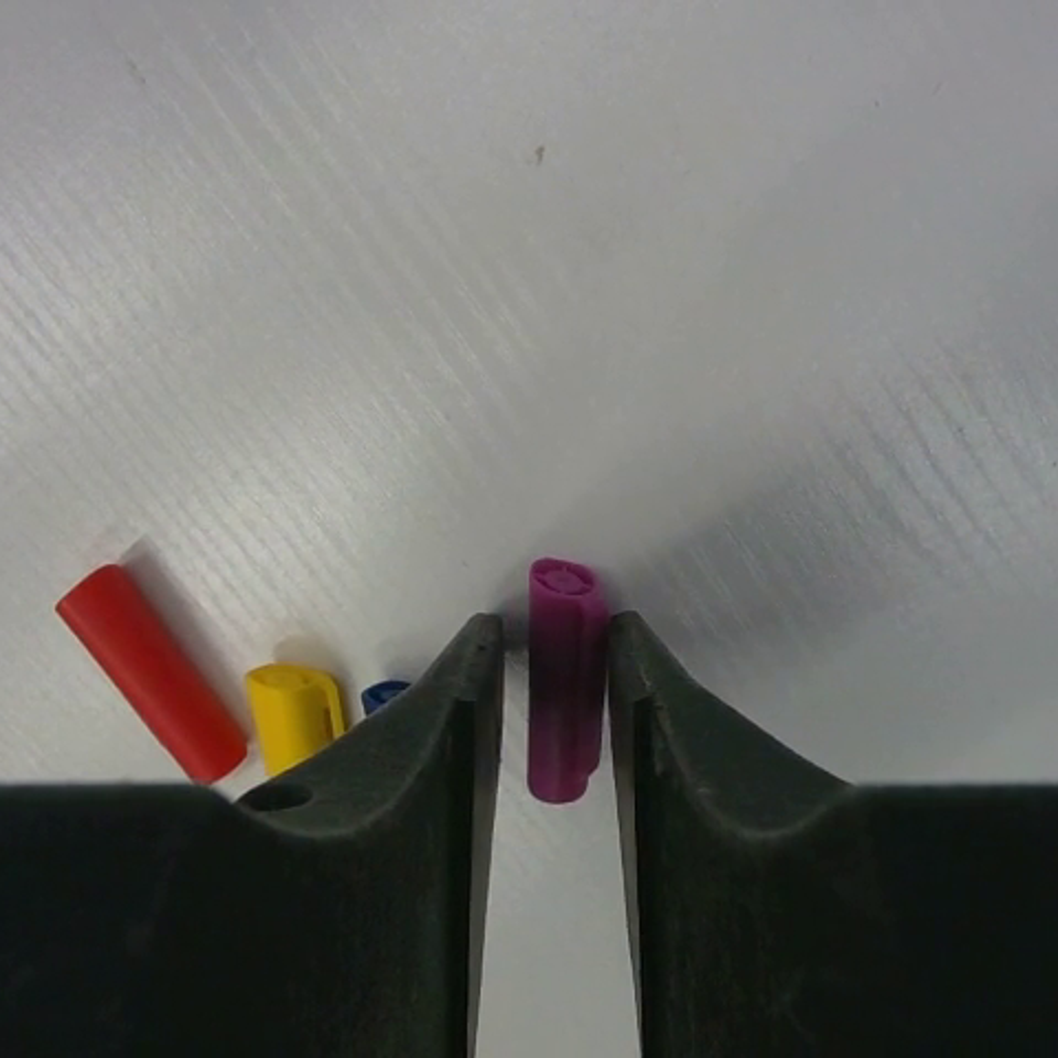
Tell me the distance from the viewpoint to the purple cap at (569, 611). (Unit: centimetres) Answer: The purple cap at (569, 611) sits about 14.1 centimetres away.
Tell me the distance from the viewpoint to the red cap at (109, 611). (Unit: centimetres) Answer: The red cap at (109, 611) sits about 14.3 centimetres away.
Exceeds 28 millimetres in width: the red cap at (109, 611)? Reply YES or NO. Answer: NO
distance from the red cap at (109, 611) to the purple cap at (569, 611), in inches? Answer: Roughly 3.0 inches in a straight line.
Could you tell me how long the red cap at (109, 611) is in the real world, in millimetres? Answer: Maybe 41 millimetres.
